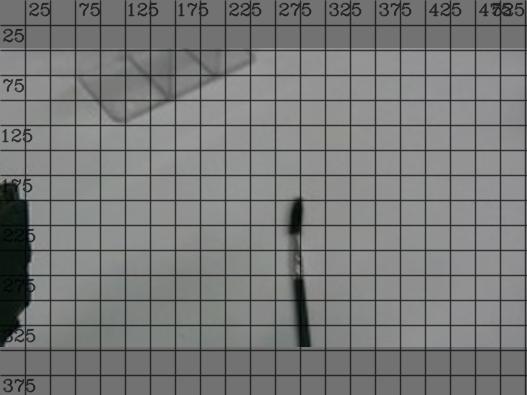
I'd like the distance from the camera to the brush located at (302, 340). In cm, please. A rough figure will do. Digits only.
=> 28
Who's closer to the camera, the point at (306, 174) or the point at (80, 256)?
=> point at (80, 256)
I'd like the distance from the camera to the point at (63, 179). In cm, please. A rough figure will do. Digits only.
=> 32
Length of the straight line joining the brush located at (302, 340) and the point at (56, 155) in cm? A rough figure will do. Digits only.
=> 19
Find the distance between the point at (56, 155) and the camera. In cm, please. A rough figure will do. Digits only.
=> 33
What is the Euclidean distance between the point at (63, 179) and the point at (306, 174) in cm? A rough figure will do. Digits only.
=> 16
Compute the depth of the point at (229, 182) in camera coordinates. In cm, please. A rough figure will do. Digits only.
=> 34
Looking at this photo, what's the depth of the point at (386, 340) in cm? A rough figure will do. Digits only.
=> 29
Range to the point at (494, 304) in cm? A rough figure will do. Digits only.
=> 31
